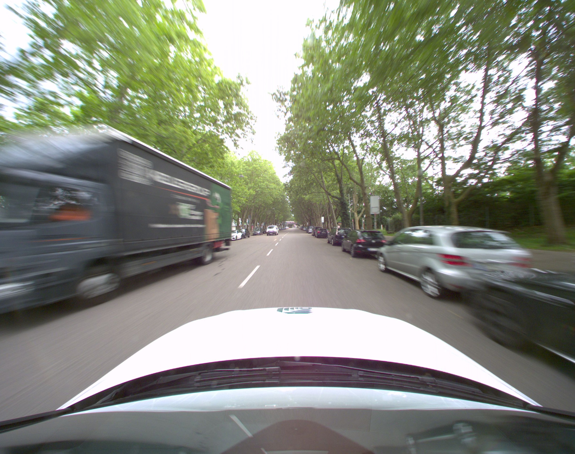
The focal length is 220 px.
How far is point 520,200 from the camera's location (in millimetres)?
16980

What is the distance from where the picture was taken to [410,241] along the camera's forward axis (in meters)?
5.89

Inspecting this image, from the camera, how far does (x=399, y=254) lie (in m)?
6.19

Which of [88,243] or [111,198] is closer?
[88,243]

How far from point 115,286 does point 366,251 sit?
949cm

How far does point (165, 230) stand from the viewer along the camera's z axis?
21.1 feet

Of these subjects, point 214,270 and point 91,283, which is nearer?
point 91,283

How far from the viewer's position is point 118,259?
5.59 metres

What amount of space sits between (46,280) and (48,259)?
0.37m

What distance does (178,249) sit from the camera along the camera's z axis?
773cm

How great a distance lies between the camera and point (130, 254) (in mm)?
5445

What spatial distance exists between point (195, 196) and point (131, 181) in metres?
2.94

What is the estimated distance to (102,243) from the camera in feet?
15.2

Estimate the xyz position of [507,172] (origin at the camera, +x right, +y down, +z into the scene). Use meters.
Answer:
(18.76, -4.55, 18.71)

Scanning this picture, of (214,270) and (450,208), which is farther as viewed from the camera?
(450,208)

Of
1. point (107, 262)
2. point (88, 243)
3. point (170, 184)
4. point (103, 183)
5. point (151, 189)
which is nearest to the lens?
point (88, 243)

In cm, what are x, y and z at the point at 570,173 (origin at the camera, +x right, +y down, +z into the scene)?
(2301, -426, 1771)

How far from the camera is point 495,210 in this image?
18092mm

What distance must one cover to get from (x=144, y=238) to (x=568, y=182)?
2889 cm

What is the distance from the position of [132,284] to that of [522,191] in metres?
25.9

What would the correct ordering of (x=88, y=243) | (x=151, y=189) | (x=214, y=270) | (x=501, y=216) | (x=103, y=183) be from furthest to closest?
(x=501, y=216), (x=214, y=270), (x=151, y=189), (x=103, y=183), (x=88, y=243)

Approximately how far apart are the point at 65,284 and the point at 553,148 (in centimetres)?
1798

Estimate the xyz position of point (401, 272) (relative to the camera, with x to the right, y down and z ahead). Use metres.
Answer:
(3.18, 1.32, 6.21)
